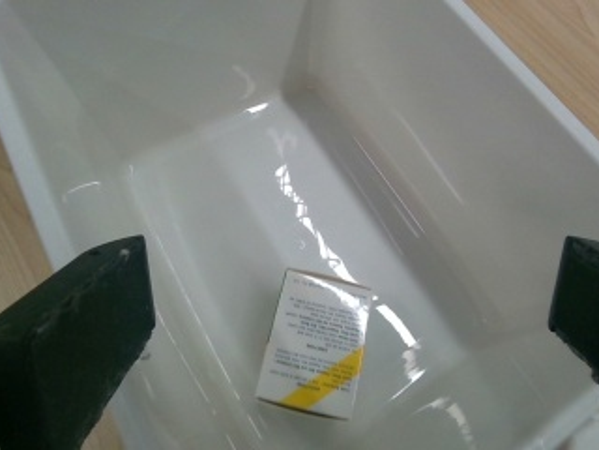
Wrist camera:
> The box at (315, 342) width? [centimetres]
approximately 4.5 centimetres
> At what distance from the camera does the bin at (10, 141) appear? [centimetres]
approximately 13.7 centimetres
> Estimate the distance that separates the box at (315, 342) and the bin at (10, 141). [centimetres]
approximately 14.3 centimetres
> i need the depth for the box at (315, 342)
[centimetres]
approximately 19.0 centimetres
